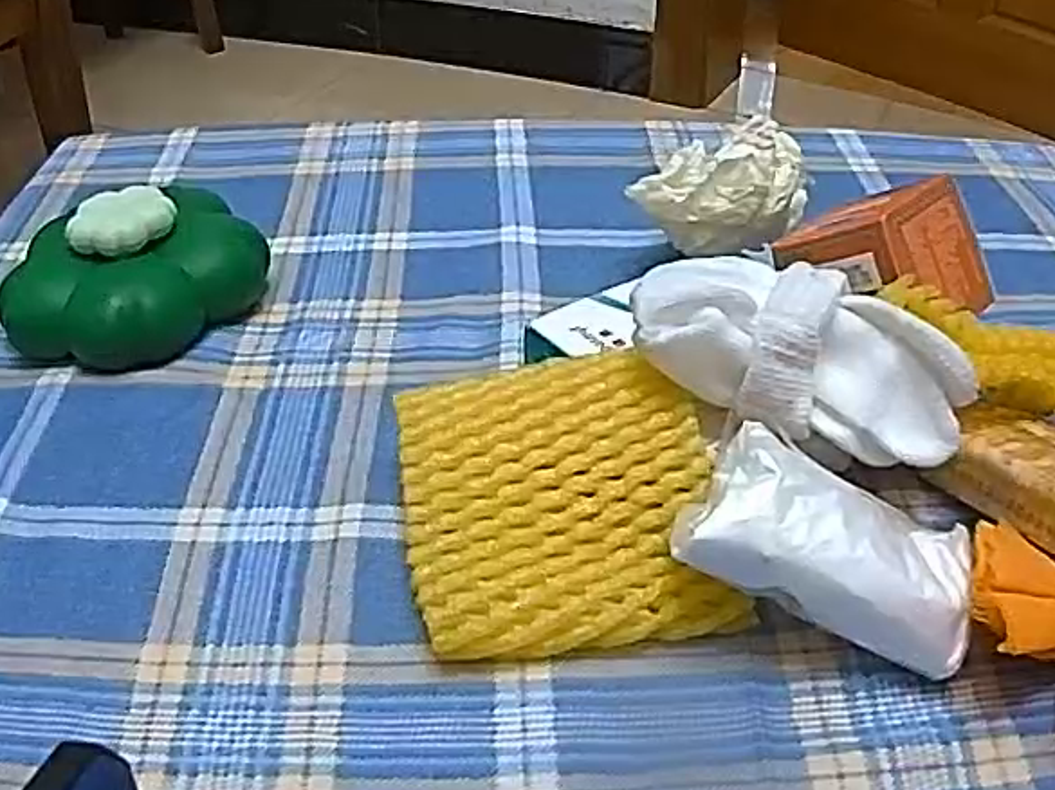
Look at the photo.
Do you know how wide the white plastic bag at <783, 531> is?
roughly 30 mm
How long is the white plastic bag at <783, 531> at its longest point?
roughly 65 mm
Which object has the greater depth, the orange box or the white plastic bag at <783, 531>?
the orange box
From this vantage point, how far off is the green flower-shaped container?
roughly 324 mm
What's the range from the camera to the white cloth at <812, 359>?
roughly 268 mm
